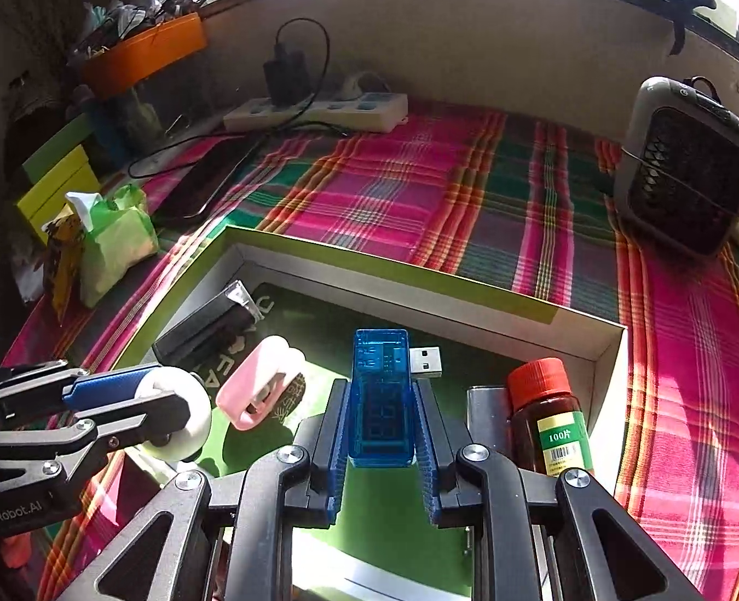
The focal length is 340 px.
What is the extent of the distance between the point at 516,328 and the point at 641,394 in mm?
88

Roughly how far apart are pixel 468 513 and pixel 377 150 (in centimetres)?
31.6

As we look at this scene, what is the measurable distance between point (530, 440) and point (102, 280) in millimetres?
325

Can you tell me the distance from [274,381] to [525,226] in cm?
19.8

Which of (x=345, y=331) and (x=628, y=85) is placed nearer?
(x=345, y=331)

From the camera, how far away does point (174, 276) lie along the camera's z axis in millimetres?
234

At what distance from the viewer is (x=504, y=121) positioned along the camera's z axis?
34.1cm

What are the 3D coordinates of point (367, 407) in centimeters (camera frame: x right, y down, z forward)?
(-0.1, 3.7, 11.3)

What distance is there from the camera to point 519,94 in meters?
0.333

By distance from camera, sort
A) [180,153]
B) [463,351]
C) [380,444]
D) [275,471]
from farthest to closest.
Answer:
[180,153] > [463,351] > [380,444] > [275,471]

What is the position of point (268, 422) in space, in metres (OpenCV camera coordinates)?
(-0.051, 0.061, 0.157)

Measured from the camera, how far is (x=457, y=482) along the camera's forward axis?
71mm

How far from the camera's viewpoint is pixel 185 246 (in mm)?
257

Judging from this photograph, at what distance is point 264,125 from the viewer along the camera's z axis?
382 millimetres

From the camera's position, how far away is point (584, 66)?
0.259 m

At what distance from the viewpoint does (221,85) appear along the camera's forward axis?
0.480m

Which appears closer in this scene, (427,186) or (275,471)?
(275,471)

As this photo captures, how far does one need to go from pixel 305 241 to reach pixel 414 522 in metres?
0.153

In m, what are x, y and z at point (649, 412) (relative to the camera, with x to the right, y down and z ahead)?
(0.153, 0.061, 0.129)

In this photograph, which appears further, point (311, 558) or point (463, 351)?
point (463, 351)

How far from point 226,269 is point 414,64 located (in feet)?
1.165

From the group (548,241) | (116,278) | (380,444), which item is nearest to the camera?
(380,444)

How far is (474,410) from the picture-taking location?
0.140 metres
